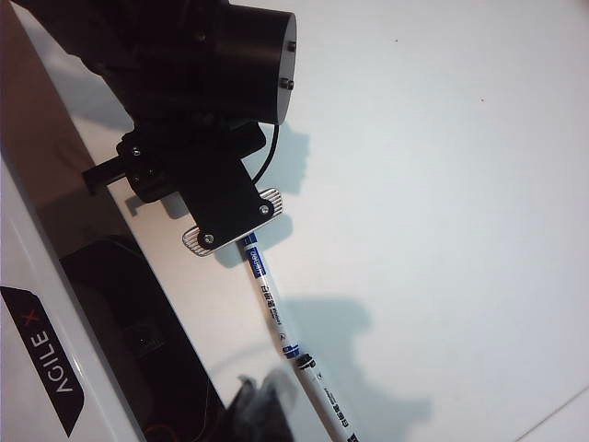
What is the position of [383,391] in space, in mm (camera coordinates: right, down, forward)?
(80, 165, 403)

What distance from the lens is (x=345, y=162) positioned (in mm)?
443

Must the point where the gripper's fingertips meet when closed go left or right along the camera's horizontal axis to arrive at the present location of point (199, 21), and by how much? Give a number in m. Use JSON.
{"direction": "left", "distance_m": 0.040}

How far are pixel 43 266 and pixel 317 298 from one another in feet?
0.863

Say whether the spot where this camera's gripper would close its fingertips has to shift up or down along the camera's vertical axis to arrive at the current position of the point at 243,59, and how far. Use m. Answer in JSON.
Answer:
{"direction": "up", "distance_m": 0.119}

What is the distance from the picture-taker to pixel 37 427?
1.206ft

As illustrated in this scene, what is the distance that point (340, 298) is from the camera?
1.362 ft

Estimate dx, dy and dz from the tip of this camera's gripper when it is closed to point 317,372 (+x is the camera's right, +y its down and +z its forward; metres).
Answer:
(0.026, 0.105, 0.296)

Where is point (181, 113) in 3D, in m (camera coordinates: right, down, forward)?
(-0.076, -0.068, 0.270)

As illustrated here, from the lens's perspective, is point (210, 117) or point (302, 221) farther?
point (302, 221)

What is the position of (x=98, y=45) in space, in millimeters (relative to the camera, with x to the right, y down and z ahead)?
(-96, -83, 200)

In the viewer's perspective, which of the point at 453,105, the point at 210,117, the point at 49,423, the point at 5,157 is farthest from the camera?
the point at 453,105

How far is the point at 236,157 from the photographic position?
0.305m

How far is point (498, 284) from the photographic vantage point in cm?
43.4

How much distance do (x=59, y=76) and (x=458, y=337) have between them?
0.483m

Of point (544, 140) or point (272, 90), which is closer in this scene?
point (272, 90)

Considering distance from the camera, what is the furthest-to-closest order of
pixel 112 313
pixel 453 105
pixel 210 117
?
pixel 112 313, pixel 453 105, pixel 210 117

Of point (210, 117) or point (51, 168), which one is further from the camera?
point (51, 168)

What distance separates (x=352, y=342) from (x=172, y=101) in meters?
0.279

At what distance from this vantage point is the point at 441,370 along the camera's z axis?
0.412 metres

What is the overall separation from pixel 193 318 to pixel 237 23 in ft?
0.903

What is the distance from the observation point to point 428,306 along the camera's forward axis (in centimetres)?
42.3

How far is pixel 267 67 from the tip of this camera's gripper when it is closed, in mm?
167

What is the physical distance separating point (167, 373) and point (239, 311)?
0.643 metres

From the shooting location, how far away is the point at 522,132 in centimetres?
47.0

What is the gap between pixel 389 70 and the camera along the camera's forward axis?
0.469 m

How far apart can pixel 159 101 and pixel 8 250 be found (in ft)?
0.856
